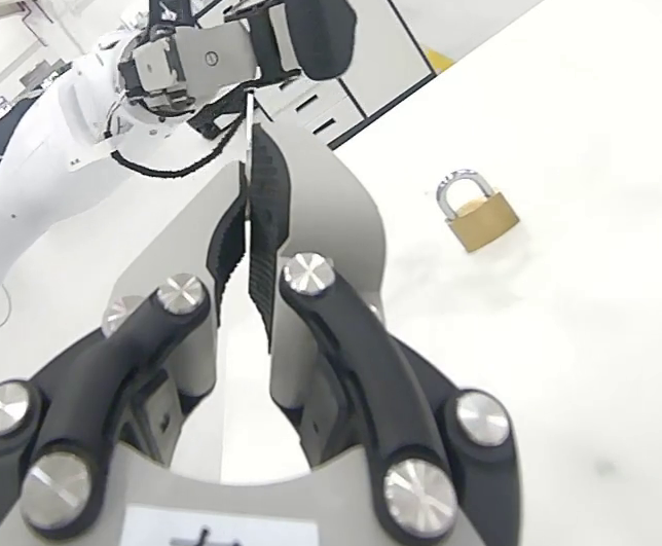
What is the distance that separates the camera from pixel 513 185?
16.57 inches

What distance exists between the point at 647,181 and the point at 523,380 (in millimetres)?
154

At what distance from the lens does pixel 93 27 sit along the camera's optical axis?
15.792 ft

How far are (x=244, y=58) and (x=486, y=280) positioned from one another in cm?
22.7

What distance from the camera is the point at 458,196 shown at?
451 millimetres

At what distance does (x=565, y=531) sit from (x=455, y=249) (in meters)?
0.205

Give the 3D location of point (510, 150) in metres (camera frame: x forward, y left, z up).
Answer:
(0.451, -0.156, 0.108)

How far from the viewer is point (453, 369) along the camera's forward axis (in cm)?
34.9

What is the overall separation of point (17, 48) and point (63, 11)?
70.7cm

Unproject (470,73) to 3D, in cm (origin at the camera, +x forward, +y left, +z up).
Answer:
(58.6, -16.8, 23.5)

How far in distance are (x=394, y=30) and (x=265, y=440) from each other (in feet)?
6.979

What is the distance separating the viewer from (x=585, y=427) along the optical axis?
0.923 ft

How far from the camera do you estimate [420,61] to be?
220.0 cm

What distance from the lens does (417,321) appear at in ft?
1.287

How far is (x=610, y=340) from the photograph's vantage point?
0.985 ft

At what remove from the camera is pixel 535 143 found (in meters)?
0.437

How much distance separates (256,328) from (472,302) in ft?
0.735

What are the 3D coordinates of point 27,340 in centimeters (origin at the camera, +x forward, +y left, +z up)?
(285.4, 185.1, -46.2)
